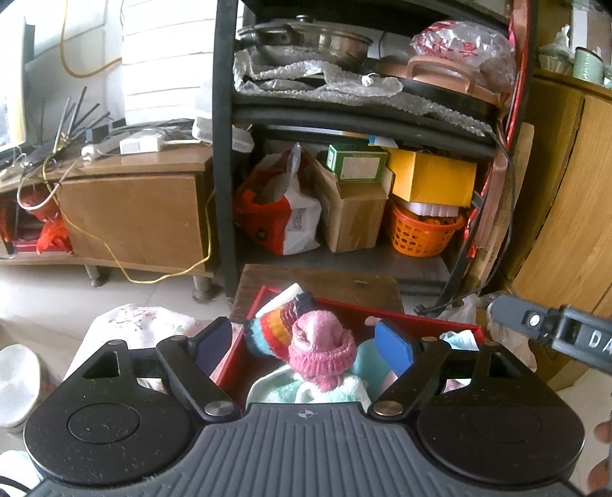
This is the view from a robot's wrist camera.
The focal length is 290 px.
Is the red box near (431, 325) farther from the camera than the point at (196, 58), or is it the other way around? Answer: The point at (196, 58).
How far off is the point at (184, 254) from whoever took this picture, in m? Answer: Around 0.600 m.
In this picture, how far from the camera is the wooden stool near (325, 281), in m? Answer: Around 0.474 m.
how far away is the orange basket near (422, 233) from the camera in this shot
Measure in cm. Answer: Around 67.9 cm.
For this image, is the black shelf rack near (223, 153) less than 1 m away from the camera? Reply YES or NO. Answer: YES.
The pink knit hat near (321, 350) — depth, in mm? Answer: Around 210 mm.
